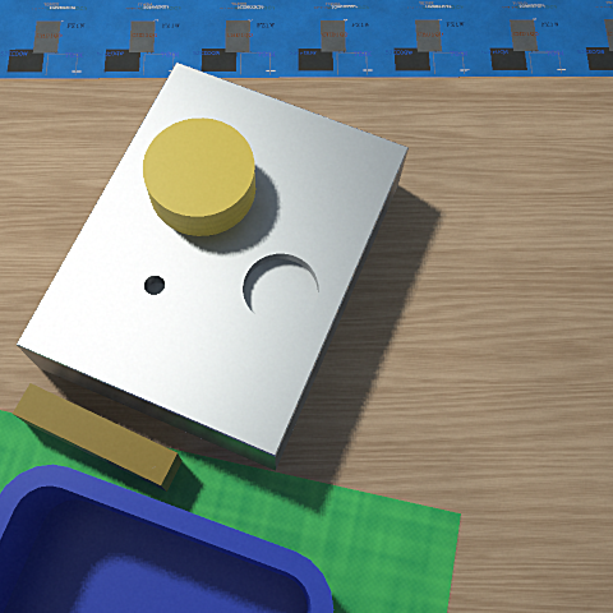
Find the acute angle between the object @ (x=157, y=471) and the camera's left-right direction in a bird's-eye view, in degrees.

24 degrees.

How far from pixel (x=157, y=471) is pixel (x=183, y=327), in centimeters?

6 cm.

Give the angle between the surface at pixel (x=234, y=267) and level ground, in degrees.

0 degrees.

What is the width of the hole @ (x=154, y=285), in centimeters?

1 cm.

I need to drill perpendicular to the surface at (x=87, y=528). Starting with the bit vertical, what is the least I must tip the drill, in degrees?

0 degrees.

